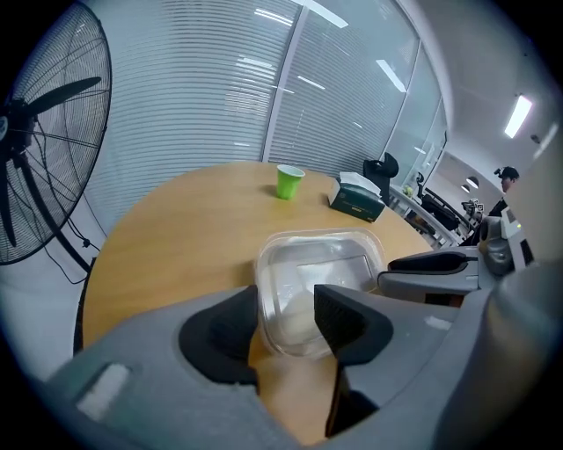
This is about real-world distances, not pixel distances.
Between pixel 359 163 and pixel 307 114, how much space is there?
0.630 m

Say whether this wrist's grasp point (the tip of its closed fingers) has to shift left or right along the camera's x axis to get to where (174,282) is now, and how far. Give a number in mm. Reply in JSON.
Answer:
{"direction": "left", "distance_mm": 141}

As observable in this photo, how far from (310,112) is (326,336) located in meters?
0.844

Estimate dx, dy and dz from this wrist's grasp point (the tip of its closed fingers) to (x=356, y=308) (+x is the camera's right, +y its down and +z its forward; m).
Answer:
(0.028, -0.012, -0.057)

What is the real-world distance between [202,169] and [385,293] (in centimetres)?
54.2

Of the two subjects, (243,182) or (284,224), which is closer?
(284,224)

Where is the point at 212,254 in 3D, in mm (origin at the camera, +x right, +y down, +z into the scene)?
(-103, 45, 178)

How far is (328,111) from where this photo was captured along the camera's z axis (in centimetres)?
59.6

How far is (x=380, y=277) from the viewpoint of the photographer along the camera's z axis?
0.116 metres

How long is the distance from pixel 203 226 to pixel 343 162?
1.000m

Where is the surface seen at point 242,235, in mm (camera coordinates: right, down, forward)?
(-69, 20, 222)

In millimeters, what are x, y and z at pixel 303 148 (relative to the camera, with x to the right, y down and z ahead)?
(117, -434, 707)

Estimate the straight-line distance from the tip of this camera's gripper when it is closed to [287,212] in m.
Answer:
0.215

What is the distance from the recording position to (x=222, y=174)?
393 millimetres

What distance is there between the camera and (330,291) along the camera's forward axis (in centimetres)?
7.6

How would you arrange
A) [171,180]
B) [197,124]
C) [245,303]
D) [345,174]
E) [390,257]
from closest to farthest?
1. [245,303]
2. [390,257]
3. [171,180]
4. [345,174]
5. [197,124]

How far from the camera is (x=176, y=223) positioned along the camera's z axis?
19.9 centimetres

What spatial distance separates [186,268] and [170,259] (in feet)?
0.096

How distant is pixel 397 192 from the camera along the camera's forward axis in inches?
44.22

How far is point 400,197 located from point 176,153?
72.21 inches

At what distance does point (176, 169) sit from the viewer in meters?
0.508

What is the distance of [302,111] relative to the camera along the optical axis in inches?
21.97

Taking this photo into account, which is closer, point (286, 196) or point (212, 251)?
point (212, 251)

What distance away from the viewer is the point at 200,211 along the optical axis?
23.9 centimetres

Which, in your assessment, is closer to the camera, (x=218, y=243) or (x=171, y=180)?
(x=218, y=243)

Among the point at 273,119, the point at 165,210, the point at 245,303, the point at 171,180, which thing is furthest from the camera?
the point at 273,119

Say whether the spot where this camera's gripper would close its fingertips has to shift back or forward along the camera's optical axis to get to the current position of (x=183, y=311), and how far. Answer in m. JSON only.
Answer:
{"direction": "back", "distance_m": 0.063}
